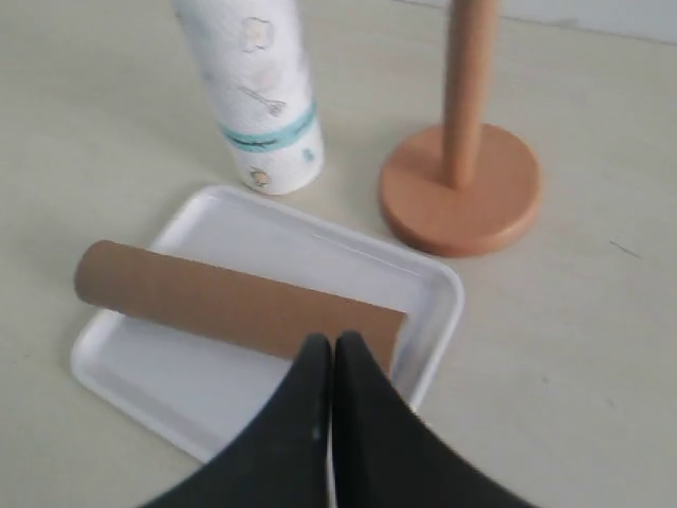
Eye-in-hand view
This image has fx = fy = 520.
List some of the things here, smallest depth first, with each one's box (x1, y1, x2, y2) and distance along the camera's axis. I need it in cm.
white paper towel roll: [172, 0, 324, 195]; 34.5 cm
brown cardboard tube: [75, 240, 405, 373]; 35.1 cm
white tray: [72, 186, 463, 461]; 38.0 cm
wooden paper towel holder: [379, 0, 542, 257]; 41.3 cm

